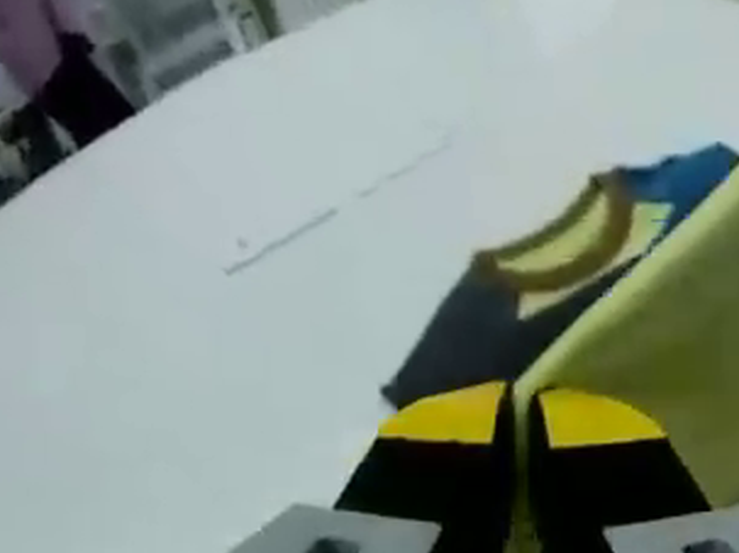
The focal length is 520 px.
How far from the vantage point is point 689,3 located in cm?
54.5

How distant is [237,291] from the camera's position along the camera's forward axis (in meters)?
0.46

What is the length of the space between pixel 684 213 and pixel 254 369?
1.115 ft

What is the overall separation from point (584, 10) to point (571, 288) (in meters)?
0.51

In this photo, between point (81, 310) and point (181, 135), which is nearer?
point (81, 310)

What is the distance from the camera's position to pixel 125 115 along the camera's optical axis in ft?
5.71

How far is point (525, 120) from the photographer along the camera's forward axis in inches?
18.83

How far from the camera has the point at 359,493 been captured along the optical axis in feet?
0.27

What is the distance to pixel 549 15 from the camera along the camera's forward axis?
0.64m

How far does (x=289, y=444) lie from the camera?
333 mm

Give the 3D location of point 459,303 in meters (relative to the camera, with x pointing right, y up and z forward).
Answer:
(0.061, -0.019, 0.354)

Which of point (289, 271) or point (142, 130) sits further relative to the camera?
point (142, 130)

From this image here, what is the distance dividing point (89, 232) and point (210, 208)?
22.7cm

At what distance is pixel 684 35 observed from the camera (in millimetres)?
495

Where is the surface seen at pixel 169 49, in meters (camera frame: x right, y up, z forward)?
(-0.935, 0.910, 2.010)

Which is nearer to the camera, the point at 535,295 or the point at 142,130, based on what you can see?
the point at 535,295

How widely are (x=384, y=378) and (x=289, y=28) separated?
218.7 cm

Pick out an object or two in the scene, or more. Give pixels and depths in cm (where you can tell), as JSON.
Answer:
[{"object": "round-cornered table", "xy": [154, 327], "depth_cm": 46.2}, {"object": "mustard neck band", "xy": [574, 242]}]
